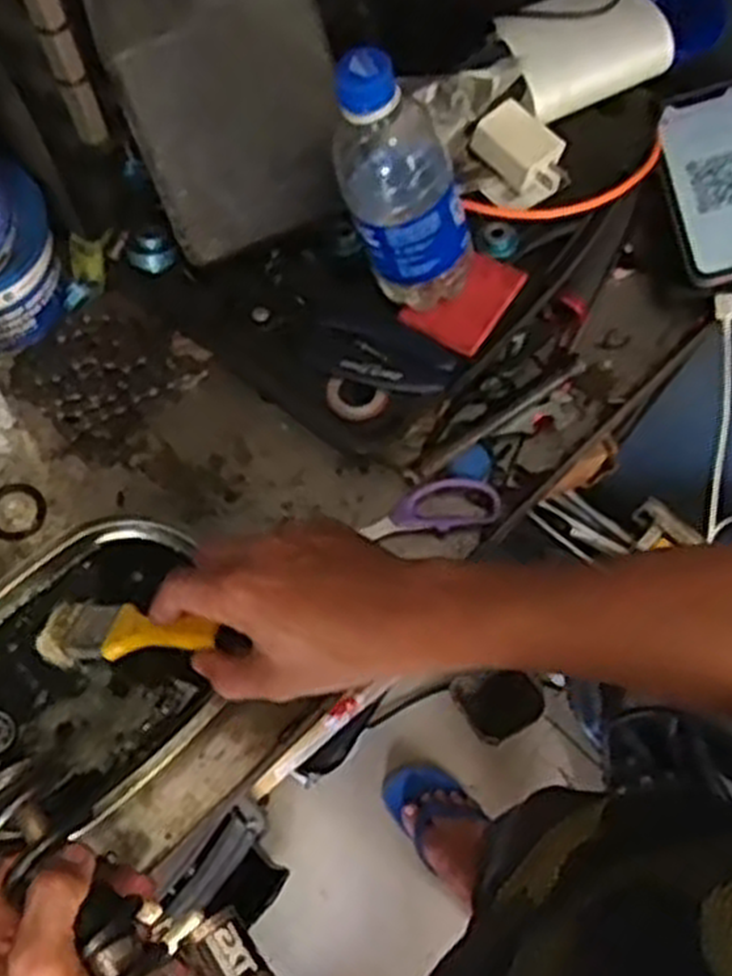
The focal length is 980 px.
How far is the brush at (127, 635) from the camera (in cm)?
57.4
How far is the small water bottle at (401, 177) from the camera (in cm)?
57.3
